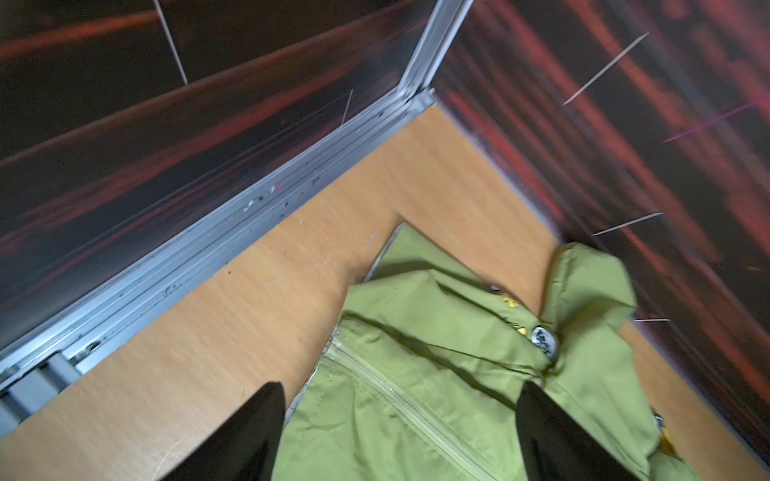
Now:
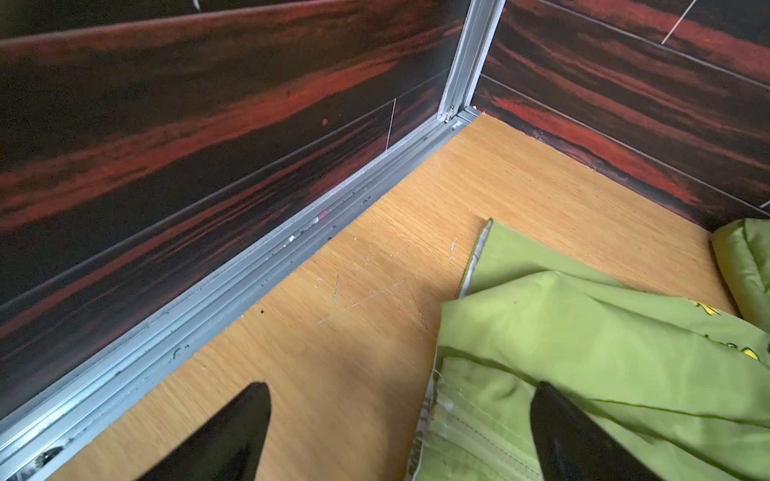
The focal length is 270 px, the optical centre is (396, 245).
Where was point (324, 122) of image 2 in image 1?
[283, 121]
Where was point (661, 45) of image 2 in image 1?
[565, 104]
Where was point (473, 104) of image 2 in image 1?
[432, 86]
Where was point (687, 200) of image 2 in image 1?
[557, 218]
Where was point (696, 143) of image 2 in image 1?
[570, 182]
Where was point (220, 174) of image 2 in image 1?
[196, 170]
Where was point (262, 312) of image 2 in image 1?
[230, 272]
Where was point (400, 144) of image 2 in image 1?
[356, 119]
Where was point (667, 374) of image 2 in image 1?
[471, 336]
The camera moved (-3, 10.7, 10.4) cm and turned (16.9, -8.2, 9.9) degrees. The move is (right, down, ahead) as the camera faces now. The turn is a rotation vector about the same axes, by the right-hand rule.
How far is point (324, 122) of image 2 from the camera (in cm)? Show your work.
Match in image 1: (283, 121)
Lens distortion: small
Corrected for the turn = (283, 121) rotated by (-16.9, 8.2, -9.9) degrees = (322, 227)
Shift in y = 227 - 122 = 105 px
Pixels from centre = 227 - 245 = -18 px
Depth = (focal length * move down - pixels from centre * move ahead) / shift = (270 * 10.7 - (-18) * 10.4) / 105 = (2889 - (-187.2)) / 105 = 3076.2 / 105 = 29.3 cm
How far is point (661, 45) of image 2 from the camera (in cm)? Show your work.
Match in image 1: (565, 104)
Lens distortion: small, but non-square pixels can throw off triangulation
Depth ~ 34.5 cm
